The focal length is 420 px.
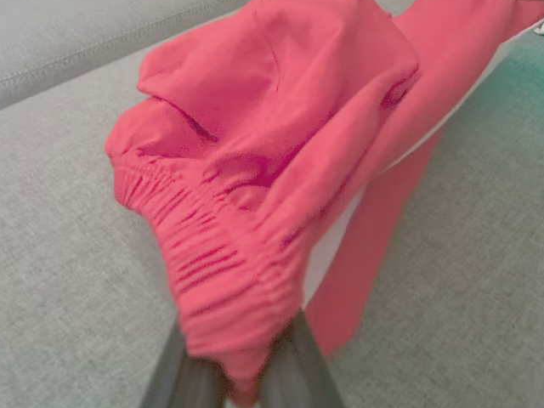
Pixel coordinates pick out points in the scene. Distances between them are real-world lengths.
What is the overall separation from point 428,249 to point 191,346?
0.435 ft

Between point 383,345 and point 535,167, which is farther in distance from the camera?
point 535,167

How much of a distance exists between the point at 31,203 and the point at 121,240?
0.06 m

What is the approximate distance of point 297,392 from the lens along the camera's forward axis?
0.207 ft

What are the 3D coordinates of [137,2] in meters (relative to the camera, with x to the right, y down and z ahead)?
(-0.179, -0.268, 0.535)

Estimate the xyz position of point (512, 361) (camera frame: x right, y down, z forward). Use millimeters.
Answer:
(81, 54, 146)

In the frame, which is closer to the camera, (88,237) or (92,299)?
(92,299)

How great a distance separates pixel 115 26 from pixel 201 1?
0.425ft

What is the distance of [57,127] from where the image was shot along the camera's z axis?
0.26m

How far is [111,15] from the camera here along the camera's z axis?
0.51m

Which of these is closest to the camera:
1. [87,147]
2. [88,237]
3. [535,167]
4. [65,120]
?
[88,237]

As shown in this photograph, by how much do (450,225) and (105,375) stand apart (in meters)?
0.15

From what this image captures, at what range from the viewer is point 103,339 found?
14.7 cm

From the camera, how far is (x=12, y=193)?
208 mm

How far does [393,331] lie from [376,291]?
16mm

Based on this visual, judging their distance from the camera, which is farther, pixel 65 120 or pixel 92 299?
pixel 65 120

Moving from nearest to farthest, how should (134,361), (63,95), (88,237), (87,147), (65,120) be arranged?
(134,361) < (88,237) < (87,147) < (65,120) < (63,95)

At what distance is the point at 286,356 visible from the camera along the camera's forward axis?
0.07 m

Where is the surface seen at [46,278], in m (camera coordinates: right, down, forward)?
(-0.095, 0.031, 0.167)

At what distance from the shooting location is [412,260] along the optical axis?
172mm

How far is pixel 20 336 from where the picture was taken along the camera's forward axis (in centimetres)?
14.9

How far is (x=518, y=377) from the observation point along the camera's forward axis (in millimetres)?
142
